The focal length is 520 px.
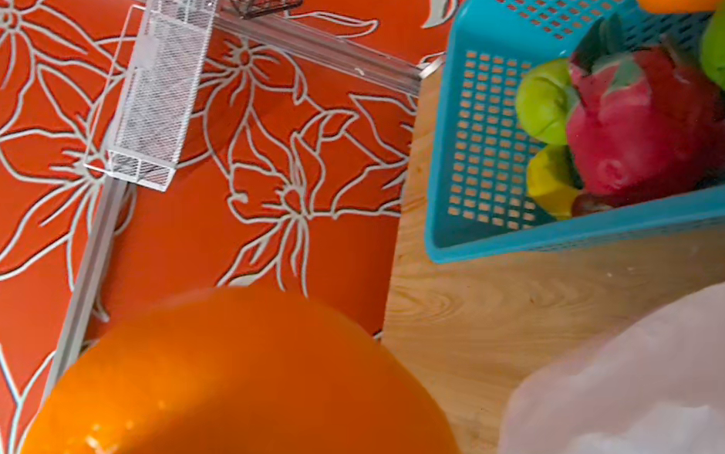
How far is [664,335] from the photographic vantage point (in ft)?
0.84

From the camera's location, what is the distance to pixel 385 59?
0.87m

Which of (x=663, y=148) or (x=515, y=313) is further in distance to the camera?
(x=515, y=313)

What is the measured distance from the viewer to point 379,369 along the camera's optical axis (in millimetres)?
81

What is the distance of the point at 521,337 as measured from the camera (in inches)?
21.41

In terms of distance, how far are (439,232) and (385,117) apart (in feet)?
1.36

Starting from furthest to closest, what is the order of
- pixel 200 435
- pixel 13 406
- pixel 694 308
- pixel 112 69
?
pixel 112 69, pixel 13 406, pixel 694 308, pixel 200 435

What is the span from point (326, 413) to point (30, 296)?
70.7 cm

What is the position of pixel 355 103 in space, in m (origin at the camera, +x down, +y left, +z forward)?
(-0.193, 0.018, 0.870)

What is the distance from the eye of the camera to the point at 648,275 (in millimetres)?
446

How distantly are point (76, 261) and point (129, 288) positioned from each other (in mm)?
81

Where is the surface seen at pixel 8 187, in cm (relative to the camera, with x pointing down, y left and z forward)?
(-4.9, 48.7, 62.3)

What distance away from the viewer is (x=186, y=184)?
2.408 feet

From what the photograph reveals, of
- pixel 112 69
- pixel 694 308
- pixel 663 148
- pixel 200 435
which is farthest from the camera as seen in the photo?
pixel 112 69

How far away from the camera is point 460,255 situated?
1.518 feet

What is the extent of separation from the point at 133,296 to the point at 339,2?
495 mm

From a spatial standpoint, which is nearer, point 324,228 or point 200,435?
point 200,435

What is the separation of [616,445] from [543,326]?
0.28 m

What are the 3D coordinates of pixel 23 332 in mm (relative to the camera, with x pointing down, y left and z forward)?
(134, 448, 615)

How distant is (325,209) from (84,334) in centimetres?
39.4

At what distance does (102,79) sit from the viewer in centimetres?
69.5

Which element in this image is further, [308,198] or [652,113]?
[308,198]

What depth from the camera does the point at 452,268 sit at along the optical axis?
668mm
